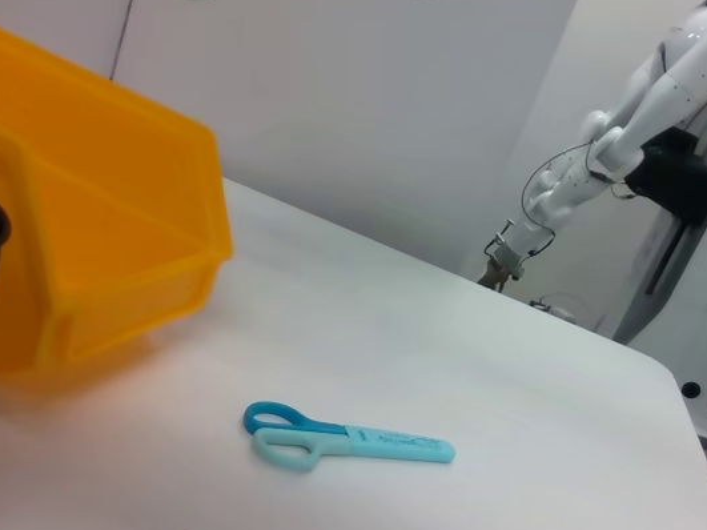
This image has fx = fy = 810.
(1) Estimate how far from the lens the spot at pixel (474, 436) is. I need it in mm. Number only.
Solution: 497
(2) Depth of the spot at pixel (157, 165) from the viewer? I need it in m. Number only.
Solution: 0.453
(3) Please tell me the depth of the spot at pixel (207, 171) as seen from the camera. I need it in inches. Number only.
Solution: 17.6
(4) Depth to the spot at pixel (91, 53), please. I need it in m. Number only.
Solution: 0.770
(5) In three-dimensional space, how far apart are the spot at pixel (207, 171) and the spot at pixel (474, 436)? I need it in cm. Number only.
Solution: 22.6
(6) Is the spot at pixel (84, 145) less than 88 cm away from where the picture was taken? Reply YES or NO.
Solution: YES
